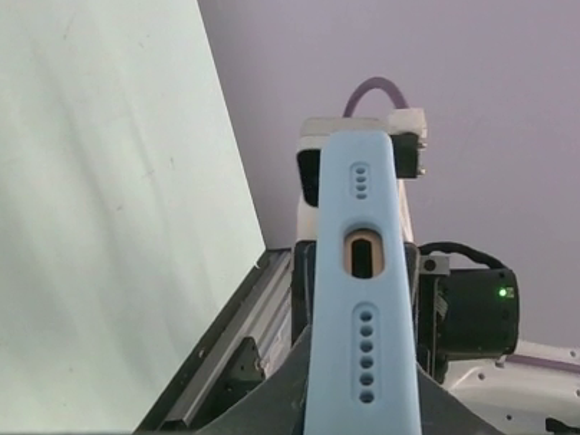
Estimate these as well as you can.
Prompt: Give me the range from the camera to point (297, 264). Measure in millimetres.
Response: 278 millimetres

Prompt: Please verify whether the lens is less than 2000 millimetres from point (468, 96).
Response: yep

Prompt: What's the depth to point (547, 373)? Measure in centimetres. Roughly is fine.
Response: 43 centimetres

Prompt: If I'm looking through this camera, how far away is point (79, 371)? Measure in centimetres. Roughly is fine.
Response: 42 centimetres

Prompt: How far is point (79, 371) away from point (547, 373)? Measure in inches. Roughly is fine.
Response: 14 inches

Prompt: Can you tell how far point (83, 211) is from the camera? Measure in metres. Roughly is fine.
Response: 0.45 metres

